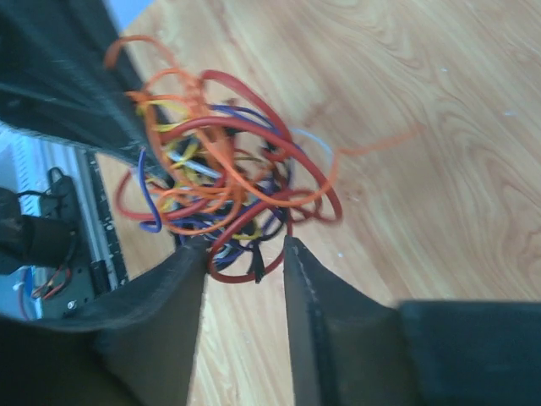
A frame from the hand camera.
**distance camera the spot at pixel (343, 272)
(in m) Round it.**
Approximately 0.32 m.

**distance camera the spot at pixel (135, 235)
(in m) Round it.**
Approximately 0.44 m.

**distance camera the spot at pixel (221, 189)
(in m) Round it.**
Approximately 0.15 m.

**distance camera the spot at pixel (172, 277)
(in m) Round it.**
Approximately 0.09 m.

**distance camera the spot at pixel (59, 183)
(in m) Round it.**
Approximately 0.51 m.

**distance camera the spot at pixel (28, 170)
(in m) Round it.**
Approximately 0.56 m.

